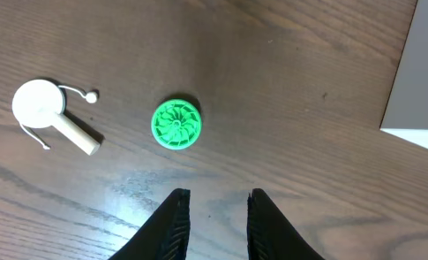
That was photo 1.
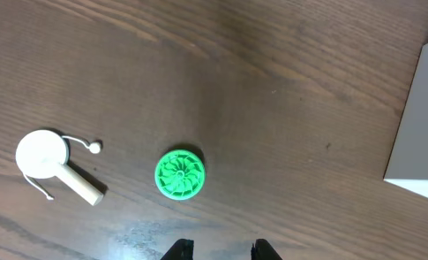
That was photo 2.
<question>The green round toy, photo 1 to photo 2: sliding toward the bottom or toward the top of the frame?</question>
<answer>Toward the bottom.</answer>
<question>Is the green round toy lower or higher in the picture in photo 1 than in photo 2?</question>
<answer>Higher.</answer>
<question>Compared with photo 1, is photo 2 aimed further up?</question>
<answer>Yes.</answer>
